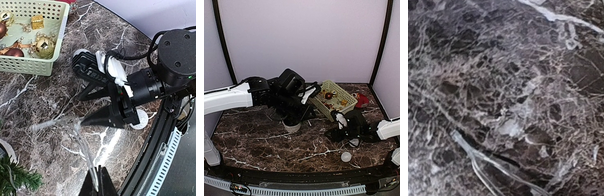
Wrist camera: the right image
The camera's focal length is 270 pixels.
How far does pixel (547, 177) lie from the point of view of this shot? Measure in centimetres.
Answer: Approximately 14.9 centimetres.
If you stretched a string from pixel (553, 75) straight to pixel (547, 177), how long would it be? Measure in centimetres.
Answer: They're about 6.2 centimetres apart.
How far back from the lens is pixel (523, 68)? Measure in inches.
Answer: 6.8 inches or so.
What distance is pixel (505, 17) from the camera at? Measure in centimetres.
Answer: Looks like 18.8 centimetres.
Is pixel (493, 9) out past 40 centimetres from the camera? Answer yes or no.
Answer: No
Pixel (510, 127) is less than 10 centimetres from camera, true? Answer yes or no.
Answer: No
